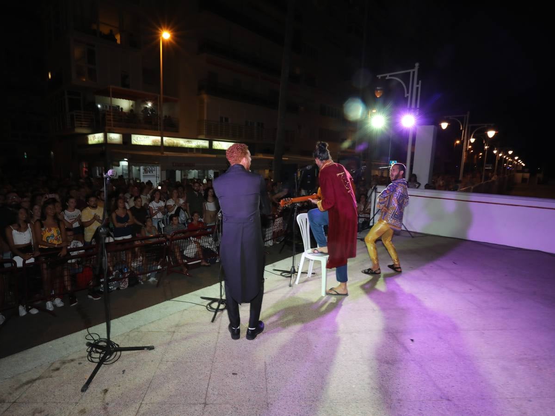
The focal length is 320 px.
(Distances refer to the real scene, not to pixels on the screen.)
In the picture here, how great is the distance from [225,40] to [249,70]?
288 centimetres

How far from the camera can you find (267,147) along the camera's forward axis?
95.1 feet

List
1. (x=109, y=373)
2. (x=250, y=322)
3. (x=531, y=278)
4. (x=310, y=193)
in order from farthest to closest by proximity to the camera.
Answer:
(x=310, y=193)
(x=531, y=278)
(x=250, y=322)
(x=109, y=373)

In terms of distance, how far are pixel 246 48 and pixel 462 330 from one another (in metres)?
27.5

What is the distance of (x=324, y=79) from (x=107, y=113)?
24077mm

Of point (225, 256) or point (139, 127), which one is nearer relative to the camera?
point (225, 256)

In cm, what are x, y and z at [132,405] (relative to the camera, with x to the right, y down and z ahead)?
(-115, 157, 248)

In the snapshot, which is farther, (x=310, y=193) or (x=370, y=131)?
(x=370, y=131)

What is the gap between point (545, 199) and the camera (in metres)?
7.33

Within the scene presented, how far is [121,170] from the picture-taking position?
71.1ft

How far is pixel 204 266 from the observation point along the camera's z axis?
651 cm

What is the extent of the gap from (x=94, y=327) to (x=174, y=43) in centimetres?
2301

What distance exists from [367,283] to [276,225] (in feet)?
11.1

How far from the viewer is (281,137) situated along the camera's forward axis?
14.1 meters

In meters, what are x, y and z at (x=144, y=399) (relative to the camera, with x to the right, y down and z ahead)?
(-1.08, 1.56, 2.54)

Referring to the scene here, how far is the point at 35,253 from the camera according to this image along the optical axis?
4.70m

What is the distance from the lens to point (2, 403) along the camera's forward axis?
246 cm

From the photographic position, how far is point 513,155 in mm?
65169

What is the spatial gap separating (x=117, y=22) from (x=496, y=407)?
25.6 metres

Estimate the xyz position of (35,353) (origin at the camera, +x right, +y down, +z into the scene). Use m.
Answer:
(-2.44, 1.47, 3.10)

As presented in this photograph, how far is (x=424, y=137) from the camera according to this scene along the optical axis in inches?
414

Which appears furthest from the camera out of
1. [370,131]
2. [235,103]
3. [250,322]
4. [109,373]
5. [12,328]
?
[235,103]

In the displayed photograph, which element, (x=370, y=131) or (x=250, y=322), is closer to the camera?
(x=250, y=322)
